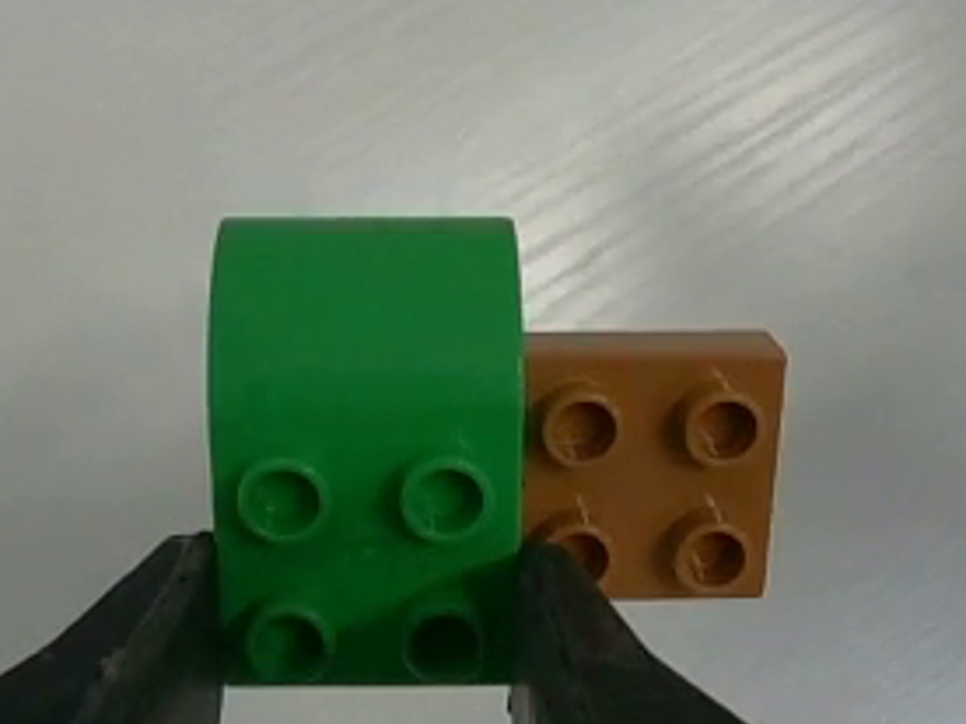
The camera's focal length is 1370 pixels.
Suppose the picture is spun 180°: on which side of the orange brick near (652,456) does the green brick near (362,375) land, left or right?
Right
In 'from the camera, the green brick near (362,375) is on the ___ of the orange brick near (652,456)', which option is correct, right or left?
Left
